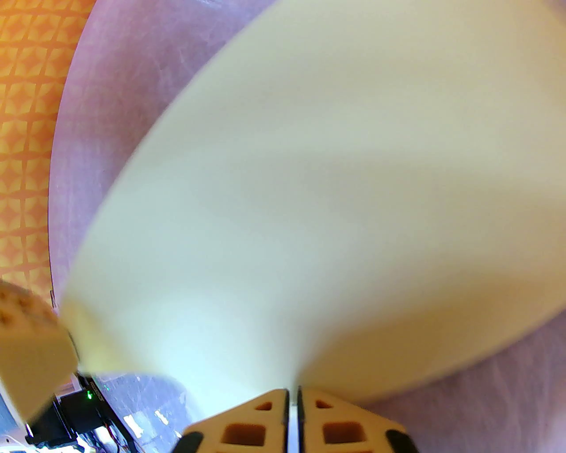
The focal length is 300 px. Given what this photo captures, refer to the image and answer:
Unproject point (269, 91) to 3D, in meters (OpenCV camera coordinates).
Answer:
(-0.006, -0.053, 0.094)

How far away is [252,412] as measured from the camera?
0.070 meters

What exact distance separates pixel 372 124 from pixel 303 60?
35mm

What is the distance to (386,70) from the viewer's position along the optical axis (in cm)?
6.9

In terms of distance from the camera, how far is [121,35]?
0.177 metres

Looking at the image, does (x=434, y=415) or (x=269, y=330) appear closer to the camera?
(x=434, y=415)

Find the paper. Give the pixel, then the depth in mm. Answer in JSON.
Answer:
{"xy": [309, 199], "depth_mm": 87}

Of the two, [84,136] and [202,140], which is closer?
[202,140]

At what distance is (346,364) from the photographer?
0.279ft

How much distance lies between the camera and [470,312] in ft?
0.205

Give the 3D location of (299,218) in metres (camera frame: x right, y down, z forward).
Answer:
(0.004, -0.007, 0.090)

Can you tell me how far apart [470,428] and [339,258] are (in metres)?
0.069

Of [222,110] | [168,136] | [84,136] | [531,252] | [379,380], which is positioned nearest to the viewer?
[531,252]

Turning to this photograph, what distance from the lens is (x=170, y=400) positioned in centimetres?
15.8

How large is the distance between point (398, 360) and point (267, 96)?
3.74 inches

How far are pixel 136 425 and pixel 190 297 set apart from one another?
22.4 centimetres

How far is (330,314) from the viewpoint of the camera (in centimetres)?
8.7

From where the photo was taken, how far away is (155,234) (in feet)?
0.455
